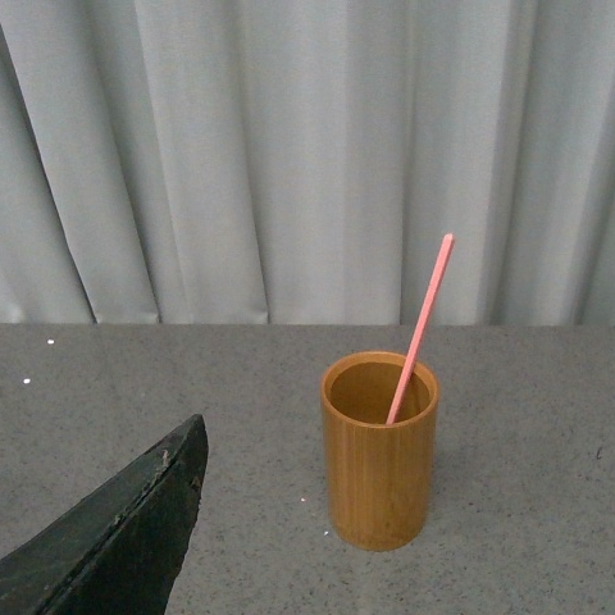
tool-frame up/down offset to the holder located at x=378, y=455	down by 7 in
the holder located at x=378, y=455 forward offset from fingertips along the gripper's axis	7 in
